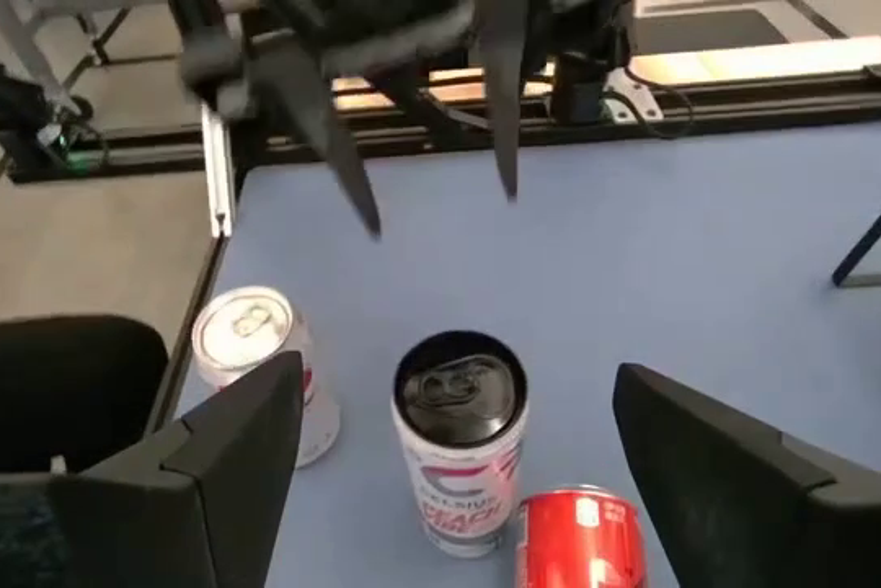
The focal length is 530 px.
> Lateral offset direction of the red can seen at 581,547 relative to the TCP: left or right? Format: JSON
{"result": "right"}
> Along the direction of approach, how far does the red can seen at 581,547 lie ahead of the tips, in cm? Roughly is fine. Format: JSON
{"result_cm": 11}
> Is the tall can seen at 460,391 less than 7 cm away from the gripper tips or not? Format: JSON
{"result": false}
